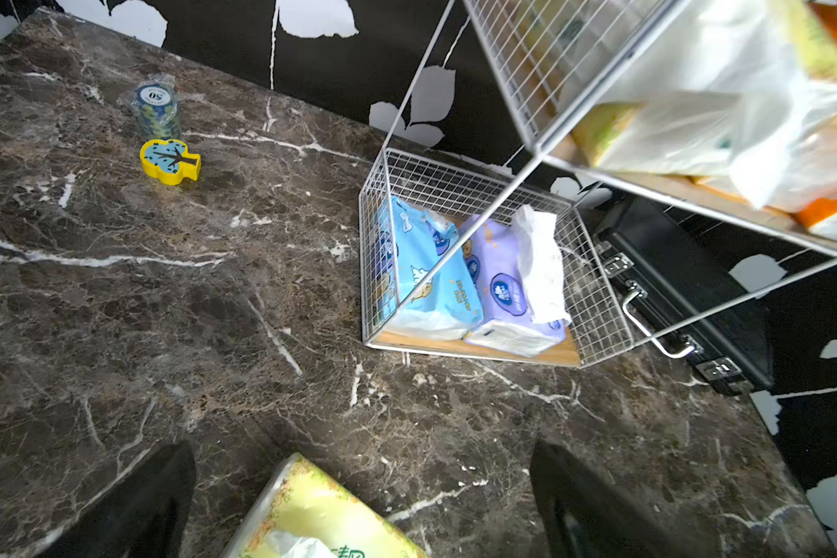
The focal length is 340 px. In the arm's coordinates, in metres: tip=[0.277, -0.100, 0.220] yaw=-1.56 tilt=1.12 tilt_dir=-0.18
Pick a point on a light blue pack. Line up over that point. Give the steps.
Light blue pack: pixel (442, 312)
Spot straight below the gripper: (278, 495)
Offset right in the picture ≈ 0.126 m
Offset up in the picture ≈ 0.137 m
Picture right, in the arm's axes = (cos(yaw), sin(yaw)) = (cos(-1.56), sin(-1.56)) = (0.011, -1.000)
Picture up, in the arm's axes = (-sin(yaw), cos(yaw)) = (1.000, 0.011)
Move = offset right × picture right + offset up × picture up = 0.126 × (0.011, -1.000) + 0.137 × (1.000, 0.011) = (0.138, -0.124) m
New position = tip + move = (0.277, -0.100) + (0.138, -0.124) = (0.415, -0.224) m
Distance to move = √(0.138² + (-0.124)²) = 0.186 m
Lined up before the move (within 0.02 m)? 0.186 ≥ 0.02, so no
